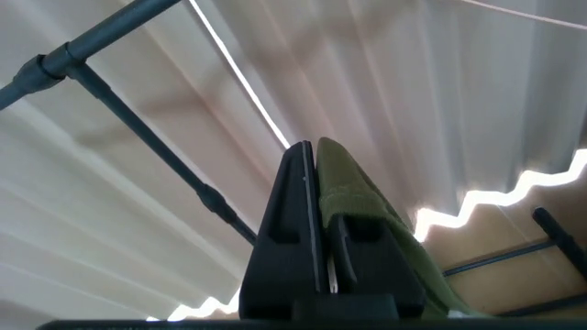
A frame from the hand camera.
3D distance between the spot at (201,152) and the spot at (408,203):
669 millimetres.
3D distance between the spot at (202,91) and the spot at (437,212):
860 millimetres.
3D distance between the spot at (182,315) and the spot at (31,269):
602 millimetres.
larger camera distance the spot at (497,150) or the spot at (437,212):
The spot at (437,212).
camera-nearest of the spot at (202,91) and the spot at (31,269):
The spot at (202,91).
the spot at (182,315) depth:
1299 millimetres.
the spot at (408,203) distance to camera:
976 millimetres.
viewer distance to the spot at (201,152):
718 millimetres.
